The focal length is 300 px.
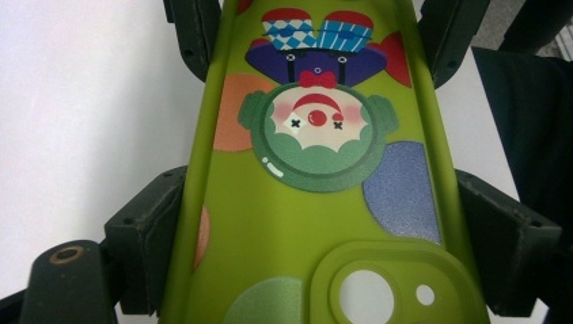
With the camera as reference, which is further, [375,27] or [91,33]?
[91,33]

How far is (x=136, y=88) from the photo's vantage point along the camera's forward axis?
185mm

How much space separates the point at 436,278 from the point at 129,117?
0.179 metres

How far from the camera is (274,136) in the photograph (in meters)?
0.082

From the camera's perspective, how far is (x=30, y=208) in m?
0.160

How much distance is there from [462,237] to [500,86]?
0.274 meters

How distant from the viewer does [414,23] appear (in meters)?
0.098

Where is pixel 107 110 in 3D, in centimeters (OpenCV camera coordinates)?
(-10.9, -3.2, 18.0)

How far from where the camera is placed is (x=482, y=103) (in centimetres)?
18.5

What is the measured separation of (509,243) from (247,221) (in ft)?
0.187

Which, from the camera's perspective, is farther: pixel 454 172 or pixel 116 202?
pixel 116 202

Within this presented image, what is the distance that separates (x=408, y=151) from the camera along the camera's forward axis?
0.263ft

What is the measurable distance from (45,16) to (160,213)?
22.5 cm

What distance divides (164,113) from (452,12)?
15.5 cm

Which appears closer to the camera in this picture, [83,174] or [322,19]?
[322,19]

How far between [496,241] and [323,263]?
38mm

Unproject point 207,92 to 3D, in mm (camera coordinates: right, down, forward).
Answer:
(-24, -20, 87)

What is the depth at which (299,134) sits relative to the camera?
3.23 inches

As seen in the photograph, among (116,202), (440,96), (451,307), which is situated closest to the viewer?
(451,307)

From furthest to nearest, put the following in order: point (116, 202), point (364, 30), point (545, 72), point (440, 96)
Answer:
point (545, 72) → point (440, 96) → point (116, 202) → point (364, 30)

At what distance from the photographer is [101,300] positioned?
46 mm

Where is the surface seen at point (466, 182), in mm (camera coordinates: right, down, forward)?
(46, 5, 75)

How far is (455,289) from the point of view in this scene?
6.4 centimetres
